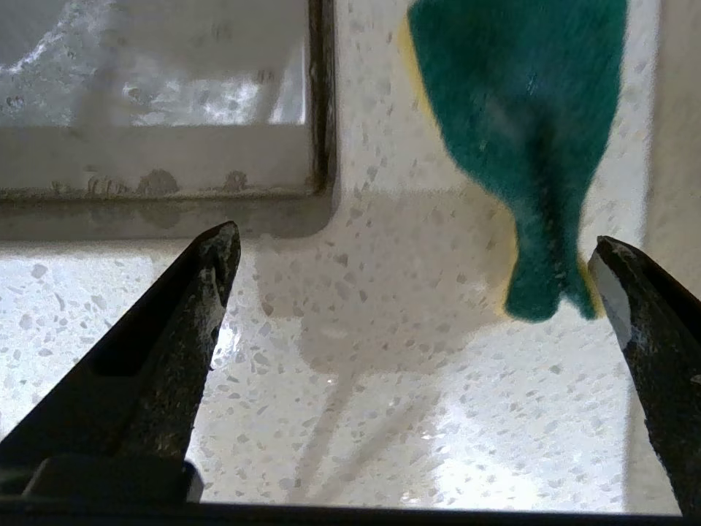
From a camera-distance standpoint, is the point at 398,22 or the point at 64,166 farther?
the point at 64,166

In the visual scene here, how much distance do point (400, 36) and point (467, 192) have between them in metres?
0.05

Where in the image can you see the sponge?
(527, 124)

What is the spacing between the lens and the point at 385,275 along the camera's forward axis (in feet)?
0.50

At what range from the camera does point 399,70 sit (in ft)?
0.48

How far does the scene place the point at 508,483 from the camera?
161 mm

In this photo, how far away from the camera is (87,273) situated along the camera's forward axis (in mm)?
151

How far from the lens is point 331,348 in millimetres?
154

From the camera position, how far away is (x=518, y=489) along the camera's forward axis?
0.16 metres

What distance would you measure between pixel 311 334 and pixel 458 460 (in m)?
0.07

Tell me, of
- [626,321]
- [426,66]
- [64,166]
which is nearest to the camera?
[626,321]

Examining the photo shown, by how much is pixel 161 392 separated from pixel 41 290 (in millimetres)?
95

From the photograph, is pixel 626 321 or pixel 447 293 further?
pixel 447 293

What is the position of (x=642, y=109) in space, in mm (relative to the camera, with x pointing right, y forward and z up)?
(95, 149, 50)

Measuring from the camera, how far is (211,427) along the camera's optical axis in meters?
0.16

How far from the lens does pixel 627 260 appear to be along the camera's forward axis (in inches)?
4.11

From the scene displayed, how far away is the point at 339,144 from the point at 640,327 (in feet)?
0.32

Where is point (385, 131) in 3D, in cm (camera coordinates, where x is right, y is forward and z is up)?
(1.1, 14.7, 4.1)
